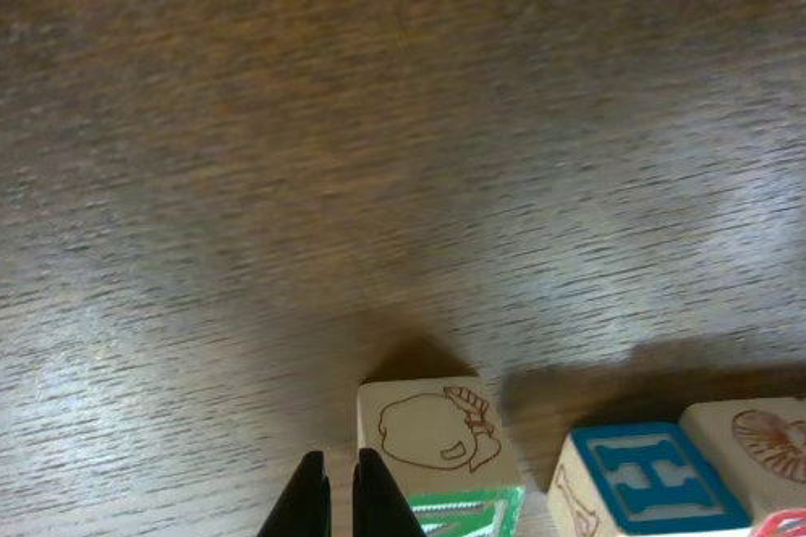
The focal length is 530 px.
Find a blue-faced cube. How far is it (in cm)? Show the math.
Pixel: (648, 516)
Endpoints: (547, 502), (737, 502)
Span in pixels = 737 − 547 = 190 px
Physical span ≈ 4.4 cm
Distance from the camera = focal length × physical span ÷ span in pixels = 530 × 4.4 ÷ 190 = 12.3 cm
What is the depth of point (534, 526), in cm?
16.2
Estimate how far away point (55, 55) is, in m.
0.079
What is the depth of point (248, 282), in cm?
10.5
